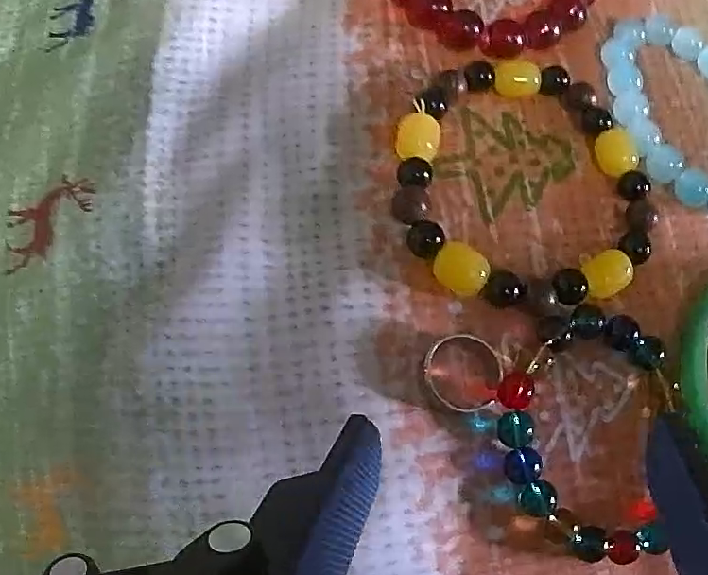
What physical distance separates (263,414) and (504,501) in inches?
2.48

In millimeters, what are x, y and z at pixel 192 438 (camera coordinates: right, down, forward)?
(-42, 37, 140)

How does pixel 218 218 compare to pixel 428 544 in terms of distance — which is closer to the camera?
pixel 428 544

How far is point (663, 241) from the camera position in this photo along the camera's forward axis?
148mm

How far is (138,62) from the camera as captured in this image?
0.173 meters

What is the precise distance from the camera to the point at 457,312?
147mm

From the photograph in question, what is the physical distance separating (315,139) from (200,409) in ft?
0.260

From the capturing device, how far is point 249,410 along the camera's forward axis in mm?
141

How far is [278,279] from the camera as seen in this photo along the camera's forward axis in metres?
0.151

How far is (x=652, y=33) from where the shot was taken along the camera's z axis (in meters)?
0.165

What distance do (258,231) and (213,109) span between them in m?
0.043

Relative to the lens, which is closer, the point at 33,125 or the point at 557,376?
the point at 557,376

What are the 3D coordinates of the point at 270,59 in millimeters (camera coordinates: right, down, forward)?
(-29, -69, 170)

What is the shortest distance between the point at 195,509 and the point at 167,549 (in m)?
0.014

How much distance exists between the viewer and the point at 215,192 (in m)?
0.159

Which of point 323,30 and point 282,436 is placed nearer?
point 282,436

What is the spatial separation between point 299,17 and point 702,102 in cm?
13.5

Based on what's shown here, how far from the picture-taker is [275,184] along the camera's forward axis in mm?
158

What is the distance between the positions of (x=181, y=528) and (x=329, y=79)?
0.426 feet

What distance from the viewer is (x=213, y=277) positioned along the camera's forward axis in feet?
0.497

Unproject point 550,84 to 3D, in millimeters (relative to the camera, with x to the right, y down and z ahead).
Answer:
(57, -62, 161)
